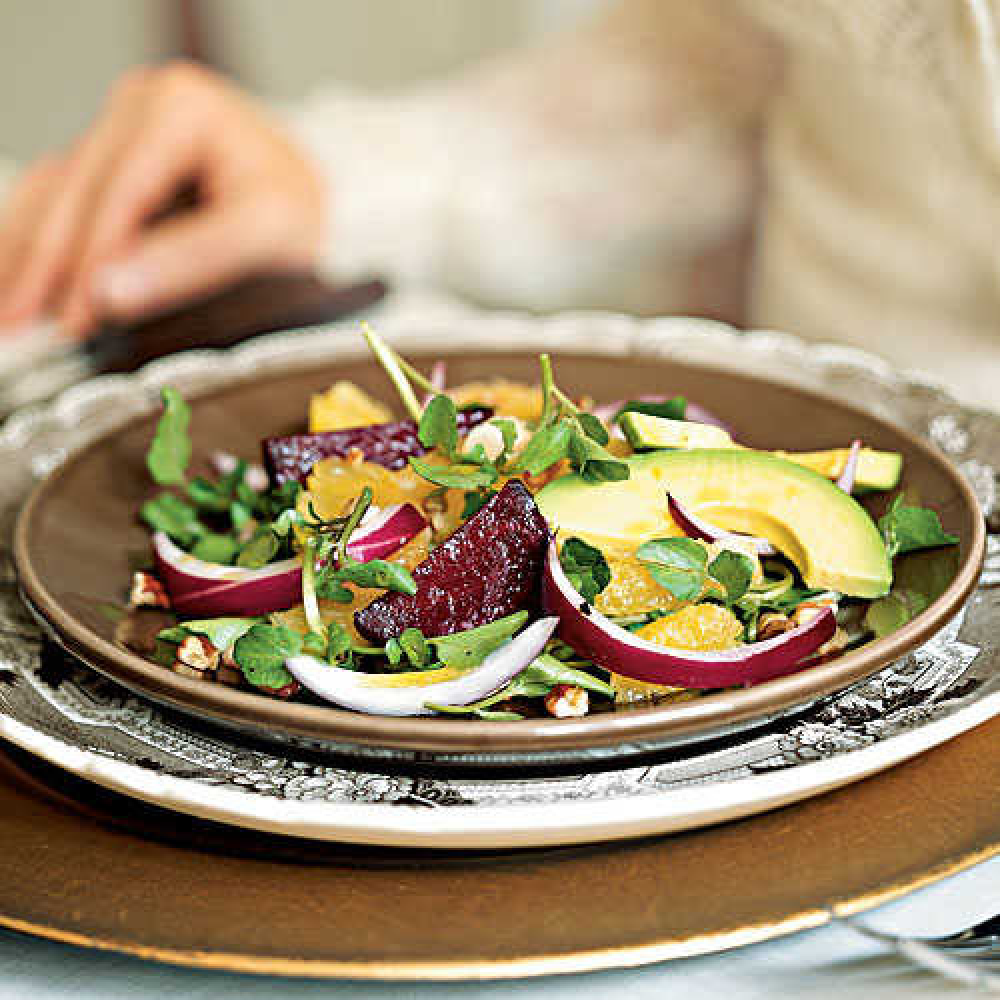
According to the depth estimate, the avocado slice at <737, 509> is 402 millimeters from the camera.
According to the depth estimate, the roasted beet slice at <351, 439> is 438 millimeters from the camera.
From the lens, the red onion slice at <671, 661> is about 356 millimeters away.
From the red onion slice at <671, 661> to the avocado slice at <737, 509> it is 58 millimeters.
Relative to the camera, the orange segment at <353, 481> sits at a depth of 418 millimeters.
